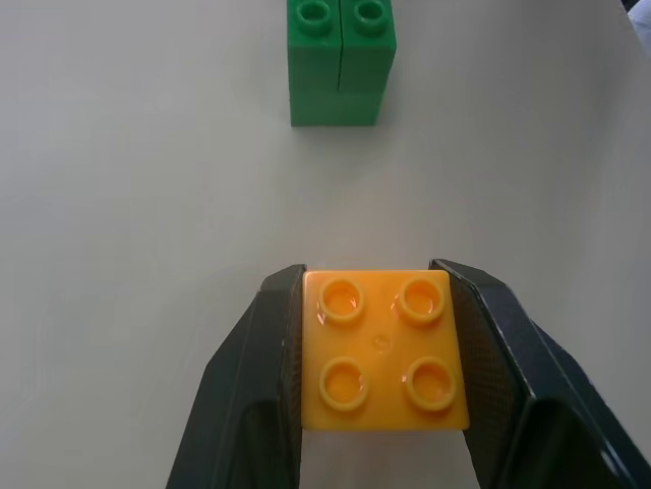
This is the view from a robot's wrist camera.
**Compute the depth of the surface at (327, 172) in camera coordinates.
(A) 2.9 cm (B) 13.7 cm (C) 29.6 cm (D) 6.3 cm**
B

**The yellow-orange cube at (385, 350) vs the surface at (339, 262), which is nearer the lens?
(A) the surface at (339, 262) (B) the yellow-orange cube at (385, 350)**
B

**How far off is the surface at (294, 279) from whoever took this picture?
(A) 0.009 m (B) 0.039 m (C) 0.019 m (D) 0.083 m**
D

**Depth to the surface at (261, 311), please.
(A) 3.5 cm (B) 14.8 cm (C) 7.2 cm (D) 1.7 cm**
C

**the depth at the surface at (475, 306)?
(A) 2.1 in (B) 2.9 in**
B

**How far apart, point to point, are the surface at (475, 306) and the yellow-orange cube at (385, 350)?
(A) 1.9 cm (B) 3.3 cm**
A

